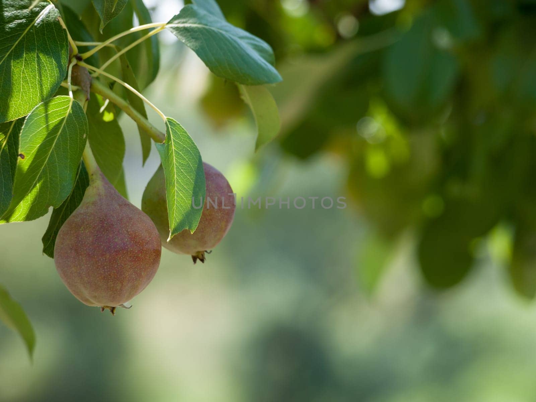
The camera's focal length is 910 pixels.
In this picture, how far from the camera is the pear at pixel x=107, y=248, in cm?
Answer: 42.7
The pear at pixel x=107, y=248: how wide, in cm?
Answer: 5.0
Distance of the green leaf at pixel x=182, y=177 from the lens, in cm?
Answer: 42.1
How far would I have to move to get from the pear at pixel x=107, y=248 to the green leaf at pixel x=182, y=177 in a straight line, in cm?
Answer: 4.9
